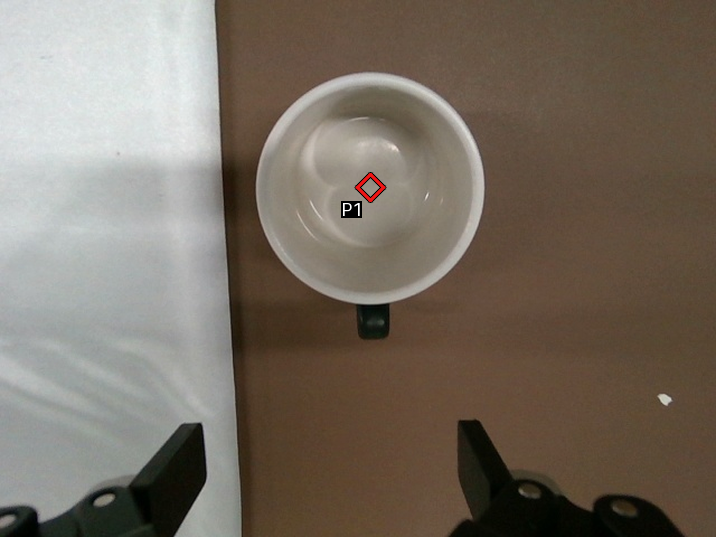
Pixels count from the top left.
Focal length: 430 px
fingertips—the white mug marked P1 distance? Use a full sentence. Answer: Right now, the white mug marked P1 is 14.9 cm from the gripper tips.
